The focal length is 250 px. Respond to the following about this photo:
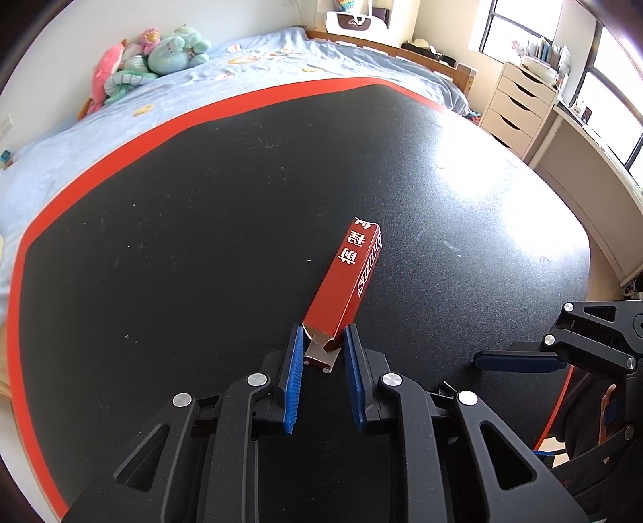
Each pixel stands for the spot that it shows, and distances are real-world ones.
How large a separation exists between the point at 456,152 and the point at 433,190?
0.353 feet

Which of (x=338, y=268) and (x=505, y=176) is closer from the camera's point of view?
(x=338, y=268)

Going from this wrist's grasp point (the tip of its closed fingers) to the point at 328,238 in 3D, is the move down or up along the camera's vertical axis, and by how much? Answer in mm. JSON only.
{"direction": "up", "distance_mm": 57}

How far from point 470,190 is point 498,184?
6.2 cm

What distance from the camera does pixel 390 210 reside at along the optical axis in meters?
0.181

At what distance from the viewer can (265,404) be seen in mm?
70

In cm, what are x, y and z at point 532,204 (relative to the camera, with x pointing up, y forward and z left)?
(8.5, 21.9, -26.0)

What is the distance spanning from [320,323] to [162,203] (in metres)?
0.167

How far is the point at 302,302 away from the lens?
138mm

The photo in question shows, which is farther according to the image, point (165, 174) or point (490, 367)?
point (165, 174)

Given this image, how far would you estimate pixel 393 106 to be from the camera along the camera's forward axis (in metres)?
0.301

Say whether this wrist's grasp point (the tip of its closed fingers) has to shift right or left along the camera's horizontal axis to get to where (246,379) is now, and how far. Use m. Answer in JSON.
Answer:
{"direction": "left", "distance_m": 0.027}

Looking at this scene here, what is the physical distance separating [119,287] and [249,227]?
0.108 metres

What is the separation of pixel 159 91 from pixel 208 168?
770 mm

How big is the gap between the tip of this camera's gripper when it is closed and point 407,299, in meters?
0.055

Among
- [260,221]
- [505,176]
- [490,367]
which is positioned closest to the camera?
[490,367]

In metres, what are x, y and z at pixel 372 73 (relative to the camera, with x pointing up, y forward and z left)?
(0.637, 0.595, -0.153)

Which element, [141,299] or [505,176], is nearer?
[141,299]

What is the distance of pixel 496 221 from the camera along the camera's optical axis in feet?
0.626

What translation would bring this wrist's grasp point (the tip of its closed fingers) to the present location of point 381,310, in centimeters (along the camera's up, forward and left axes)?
(1.3, 0.9, -3.3)

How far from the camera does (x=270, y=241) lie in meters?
0.157

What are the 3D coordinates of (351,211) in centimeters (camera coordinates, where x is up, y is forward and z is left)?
(4.4, 17.6, -2.0)

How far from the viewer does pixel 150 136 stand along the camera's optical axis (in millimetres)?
232

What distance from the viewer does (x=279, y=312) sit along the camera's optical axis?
134 millimetres

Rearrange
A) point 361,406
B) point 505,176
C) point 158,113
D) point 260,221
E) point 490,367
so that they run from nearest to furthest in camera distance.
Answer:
point 361,406, point 490,367, point 260,221, point 505,176, point 158,113

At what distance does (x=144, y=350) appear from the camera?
0.371 feet

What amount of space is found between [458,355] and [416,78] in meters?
0.894
